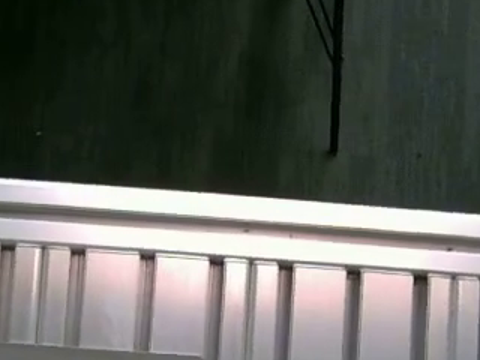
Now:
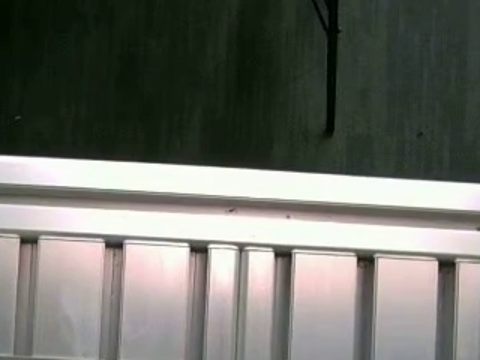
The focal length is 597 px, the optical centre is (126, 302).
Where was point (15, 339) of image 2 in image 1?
[65, 333]
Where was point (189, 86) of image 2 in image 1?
[201, 107]
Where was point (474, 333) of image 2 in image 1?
[443, 335]
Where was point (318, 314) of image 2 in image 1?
[314, 317]
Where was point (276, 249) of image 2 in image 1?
[280, 263]
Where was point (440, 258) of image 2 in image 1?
[415, 273]
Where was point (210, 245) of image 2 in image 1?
[226, 259]
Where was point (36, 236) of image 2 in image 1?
[84, 248]
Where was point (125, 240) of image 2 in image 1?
[156, 254]
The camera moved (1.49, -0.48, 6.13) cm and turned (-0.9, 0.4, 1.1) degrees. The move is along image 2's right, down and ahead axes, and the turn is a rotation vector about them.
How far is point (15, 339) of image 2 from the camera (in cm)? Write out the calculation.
In image 1: (65, 333)
Lens distortion: small
With the camera's turn undone = (65, 333) rotated by (0.9, -0.4, -1.1) degrees = (61, 325)
Shift in x = 61 - 15 = 46 px
Pixels from centre = 61 - 126 = -65 px
Depth = (focal length * move right - pixels from centre * move ahead) / shift = (597 * 1.49 - (-65) * 6.13) / 46 = (889.53 - (-398.45)) / 46 = 1287.98 / 46 = 28.0 cm
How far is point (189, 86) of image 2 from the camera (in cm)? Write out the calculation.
In image 1: (201, 107)
Lens distortion: small
With the camera's turn undone = (201, 107) rotated by (0.9, -0.4, -1.1) degrees = (193, 95)
Shift in y = 95 - 86 = 9 px, too small to triangulate
Depth by eye: about 108.8 cm
